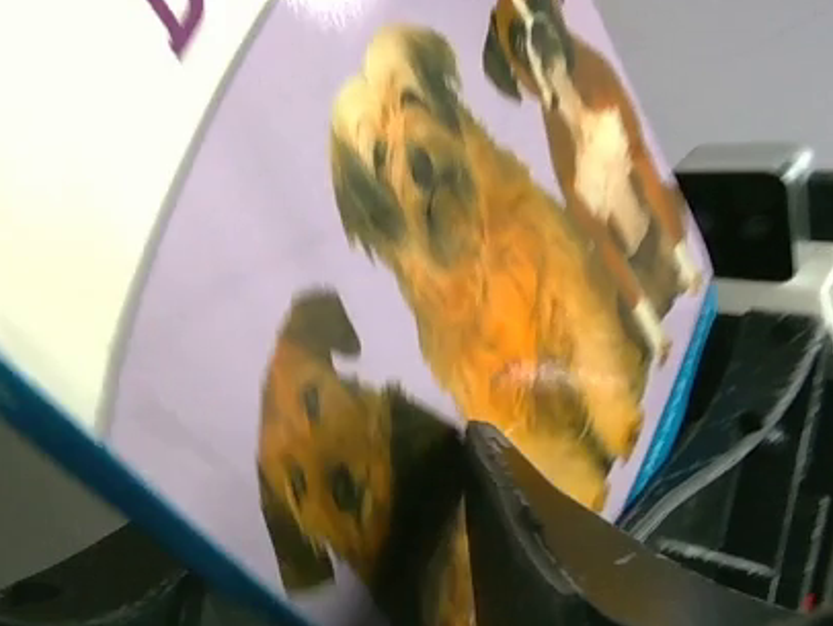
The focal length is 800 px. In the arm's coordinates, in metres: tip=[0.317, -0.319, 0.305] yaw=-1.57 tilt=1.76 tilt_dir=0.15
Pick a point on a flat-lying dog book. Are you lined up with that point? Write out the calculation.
Flat-lying dog book: at (245, 159)
Going straight down, the gripper lands at: (372, 443)
Gap right in the image ~ -0.050 m
Gap up in the image ~ -0.008 m (measured parallel to the ground, though from here the point appears above the landing spot)
Image right, in the arm's axes = (cos(yaw), sin(yaw)) = (cos(-1.57), sin(-1.57)) = (0.001, -1.000)
Image up, in the arm's axes = (-sin(yaw), cos(yaw)) = (1.000, 0.001)
Move = gap right * image right + gap up * image up = -0.050 * (0.001, -1.000) + (-0.008) * (1.000, 0.001) = (-0.008, 0.050) m
New position = tip + move = (0.317, -0.319) + (-0.008, 0.050) = (0.309, -0.269) m
Length of the move = sqrt((-0.008)**2 + 0.050**2) = 0.051 m
Lined up (within 0.02 m)? 0.051 >= 0.02, so no
